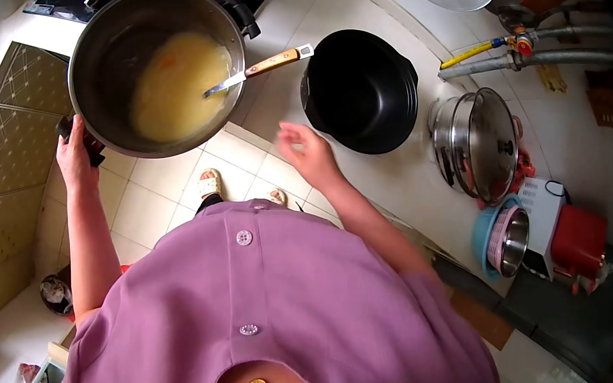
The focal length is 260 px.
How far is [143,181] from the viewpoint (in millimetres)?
1089

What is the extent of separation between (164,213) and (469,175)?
1268 mm

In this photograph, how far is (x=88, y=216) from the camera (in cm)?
27.6

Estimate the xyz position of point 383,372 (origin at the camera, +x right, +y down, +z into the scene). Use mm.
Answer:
(64, 131, 156)

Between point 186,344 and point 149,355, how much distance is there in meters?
0.033

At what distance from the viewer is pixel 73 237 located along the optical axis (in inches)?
10.46

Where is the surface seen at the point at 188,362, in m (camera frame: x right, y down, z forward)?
(-0.082, 0.125, 0.148)

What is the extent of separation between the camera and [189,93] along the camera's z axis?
47.8 cm

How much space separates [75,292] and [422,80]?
0.991 meters

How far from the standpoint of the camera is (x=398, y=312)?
0.192 meters

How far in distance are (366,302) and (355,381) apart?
67mm

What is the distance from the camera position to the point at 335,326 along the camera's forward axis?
19.2 centimetres

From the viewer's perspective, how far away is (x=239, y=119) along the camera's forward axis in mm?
540

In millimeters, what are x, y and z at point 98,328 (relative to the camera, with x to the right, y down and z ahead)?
(-191, 128, 164)

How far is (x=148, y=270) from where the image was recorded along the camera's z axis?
0.202 meters

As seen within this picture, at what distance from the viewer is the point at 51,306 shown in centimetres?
75.7
